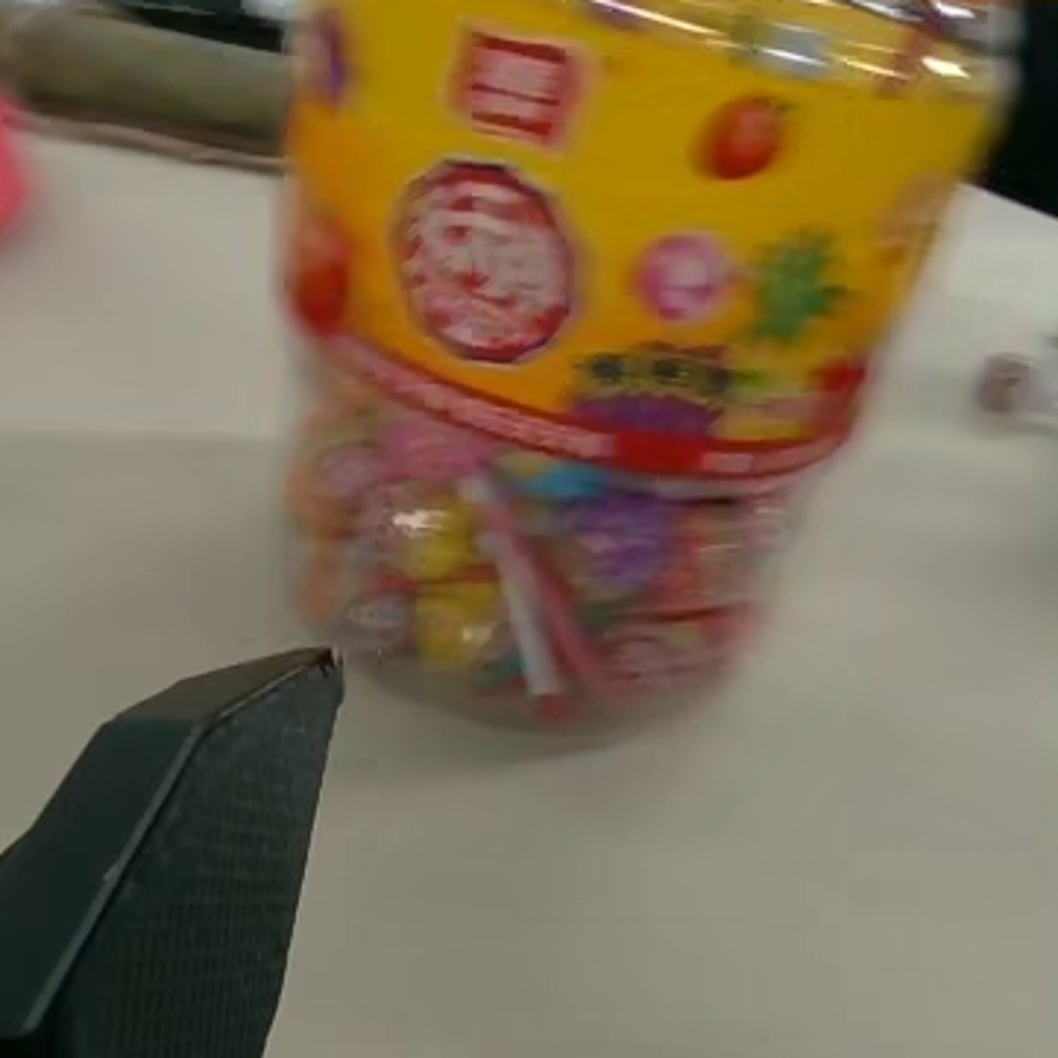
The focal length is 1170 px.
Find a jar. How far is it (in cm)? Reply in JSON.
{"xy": [622, 177], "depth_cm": 18.2}
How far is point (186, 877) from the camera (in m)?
0.069
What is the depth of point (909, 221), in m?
0.202
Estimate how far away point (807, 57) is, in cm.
17.3
